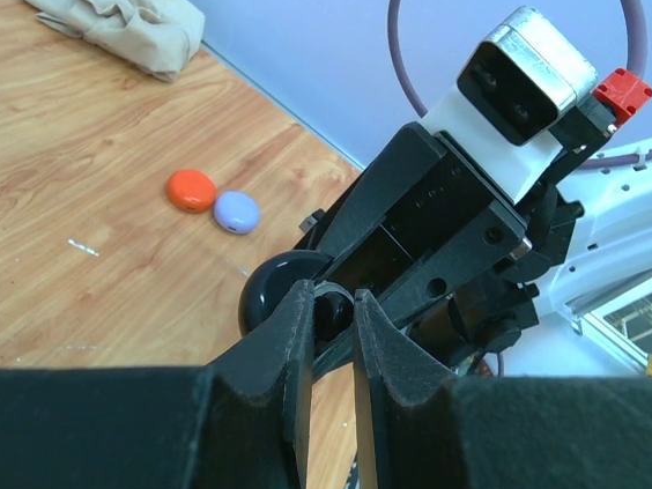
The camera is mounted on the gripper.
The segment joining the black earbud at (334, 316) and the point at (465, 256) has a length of 75 mm.
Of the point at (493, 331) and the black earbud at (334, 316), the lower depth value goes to the black earbud at (334, 316).
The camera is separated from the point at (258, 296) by 153 mm.
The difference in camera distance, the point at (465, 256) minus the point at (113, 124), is -290 mm.
